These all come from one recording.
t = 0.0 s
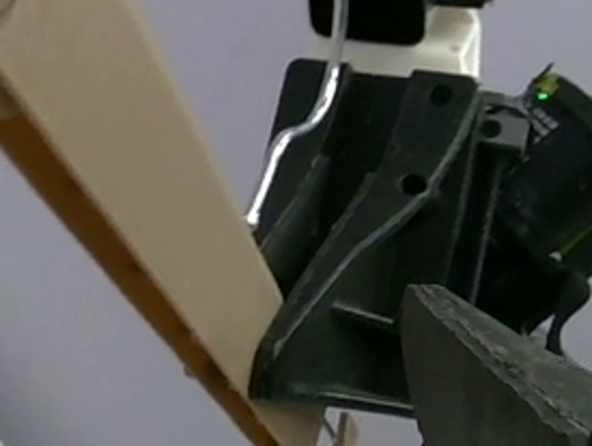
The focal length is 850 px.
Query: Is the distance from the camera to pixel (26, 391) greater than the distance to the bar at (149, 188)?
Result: Yes.
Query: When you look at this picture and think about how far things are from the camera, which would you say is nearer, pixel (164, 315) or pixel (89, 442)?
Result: Pixel (164, 315).
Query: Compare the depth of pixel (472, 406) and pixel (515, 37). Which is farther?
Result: Pixel (515, 37).
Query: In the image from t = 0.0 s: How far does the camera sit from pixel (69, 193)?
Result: 0.119 metres.
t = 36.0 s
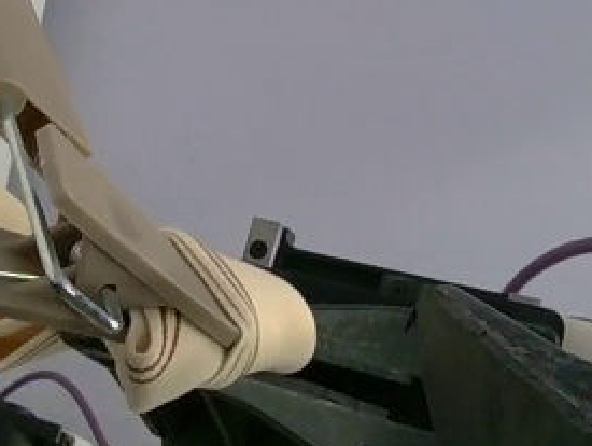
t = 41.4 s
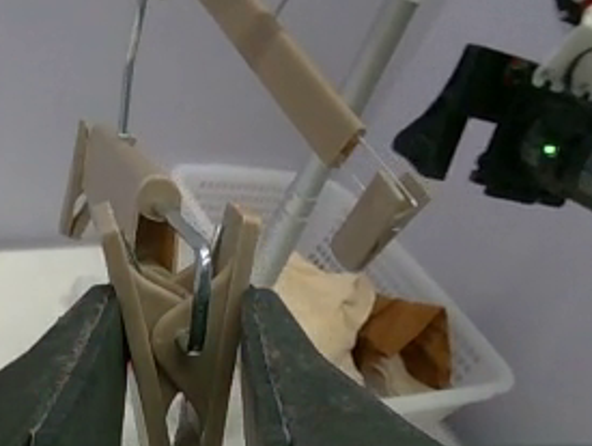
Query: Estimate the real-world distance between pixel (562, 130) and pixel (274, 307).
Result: 0.479 metres.
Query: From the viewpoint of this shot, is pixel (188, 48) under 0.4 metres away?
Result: No.
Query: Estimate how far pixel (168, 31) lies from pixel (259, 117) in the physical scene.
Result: 0.186 metres.
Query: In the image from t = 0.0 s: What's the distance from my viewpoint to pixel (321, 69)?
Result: 0.268 metres.
